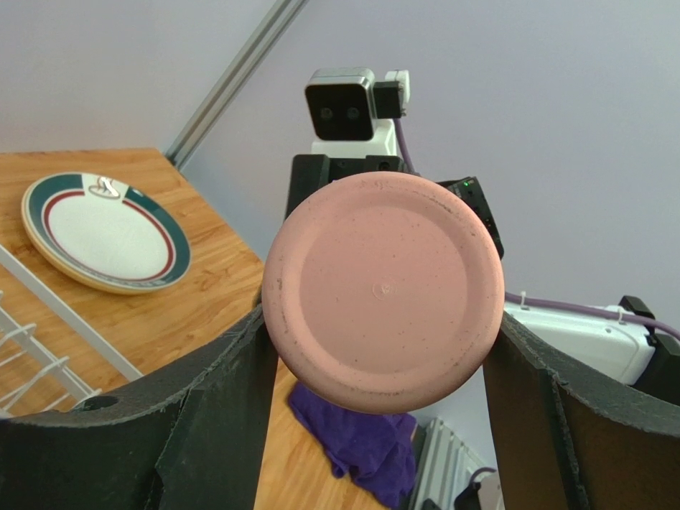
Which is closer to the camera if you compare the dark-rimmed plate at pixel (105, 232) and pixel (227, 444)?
Pixel (227, 444)

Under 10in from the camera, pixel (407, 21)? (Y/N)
N

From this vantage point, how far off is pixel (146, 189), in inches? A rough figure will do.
~31in

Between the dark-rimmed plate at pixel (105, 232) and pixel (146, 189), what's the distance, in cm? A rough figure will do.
~17cm

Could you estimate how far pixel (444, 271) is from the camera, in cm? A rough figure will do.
~12cm

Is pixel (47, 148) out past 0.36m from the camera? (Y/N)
Y

